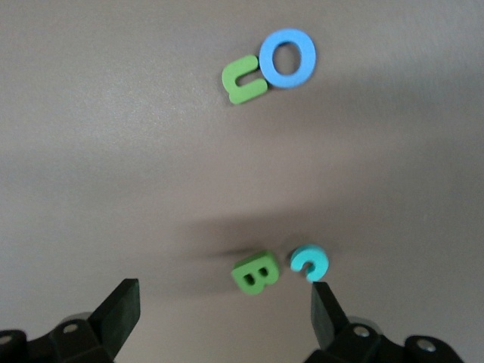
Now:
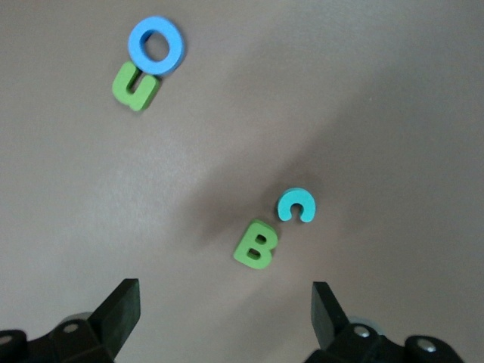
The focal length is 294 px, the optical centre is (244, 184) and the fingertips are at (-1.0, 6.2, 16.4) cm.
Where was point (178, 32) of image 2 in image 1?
[315, 58]
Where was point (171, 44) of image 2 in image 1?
[302, 66]
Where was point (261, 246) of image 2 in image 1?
[260, 277]
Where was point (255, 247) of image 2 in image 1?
[254, 274]
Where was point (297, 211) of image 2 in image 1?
[306, 265]
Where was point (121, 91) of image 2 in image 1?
[230, 77]
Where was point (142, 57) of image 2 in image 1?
[269, 61]
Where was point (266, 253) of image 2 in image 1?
[261, 284]
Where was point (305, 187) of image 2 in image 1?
[324, 249]
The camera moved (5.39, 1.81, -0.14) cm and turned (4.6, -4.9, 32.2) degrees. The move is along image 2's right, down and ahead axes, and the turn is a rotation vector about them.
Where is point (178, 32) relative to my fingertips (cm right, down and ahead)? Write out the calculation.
In image 1: (315, 58)
Lens distortion: small
Without the rotation = (315, 58) rotated by (-4.6, 4.9, -32.2) degrees = (267, 58)
Disparity in x = 267 − 178 = 89 px
Pixels from centre = 267 − 244 = 23 px
Depth = (focal length × move right − pixels from centre × move ahead) ÷ disparity = (294 × 5.39 − 23 × (-0.14)) ÷ 89 = (1584.66 − (-3.22)) ÷ 89 = 1587.88 ÷ 89 = 17.8 cm
Right of the camera = (x − centre x) × depth ÷ focal length = (178 − 244) × 17.8 ÷ 294 = -4.0 cm
Down from the camera = (y − centre y) × depth ÷ focal length = (32 − 184) × 17.8 ÷ 294 = -9.2 cm
From the fingertips = (right, down, depth) − fingertips = (-4.0, -9.2, 17.8) − (-1.0, 6.2, 16.4) = (-3.0, -15.4, 1.4) cm
Between the fingers? no
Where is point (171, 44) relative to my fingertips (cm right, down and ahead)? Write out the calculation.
In image 1: (302, 66)
Lens distortion: small
Without the rotation = (302, 66) rotated by (-4.6, 4.9, -32.2) degrees = (260, 71)
Disparity in x = 260 − 171 = 89 px
Pixels from centre = 260 − 244 = 16 px
Depth = (focal length × move right − pixels from centre × move ahead) ÷ disparity = (294 × 5.39 − 16 × (-0.14)) ÷ 89 = (1584.66 − (-2.24)) ÷ 89 = 1586.9 ÷ 89 = 17.8 cm
Right of the camera = (x − centre x) × depth ÷ focal length = (171 − 244) × 17.8 ÷ 294 = -4.4 cm
Down from the camera = (y − centre y) × depth ÷ focal length = (44 − 184) × 17.8 ÷ 294 = -8.5 cm
From the fingertips = (right, down, depth) − fingertips = (-4.4, -8.5, 17.8) − (-1.0, 6.2, 16.4) = (-3.4, -14.7, 1.4) cm
Between the fingers? no
